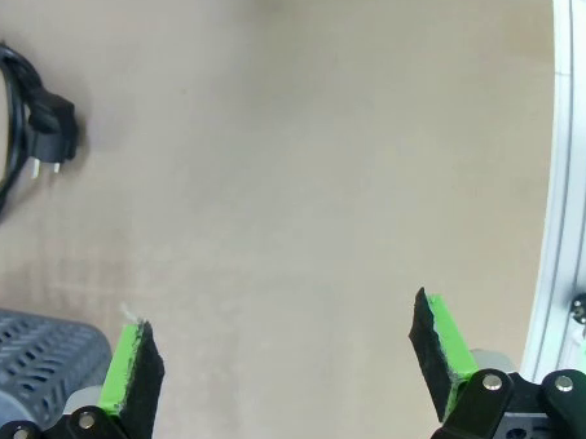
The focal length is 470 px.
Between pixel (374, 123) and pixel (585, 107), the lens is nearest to pixel (374, 123).
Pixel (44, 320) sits 0.305 metres from the camera.
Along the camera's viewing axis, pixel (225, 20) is 0.284 metres out.
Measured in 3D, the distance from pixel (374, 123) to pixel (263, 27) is 0.095 metres.
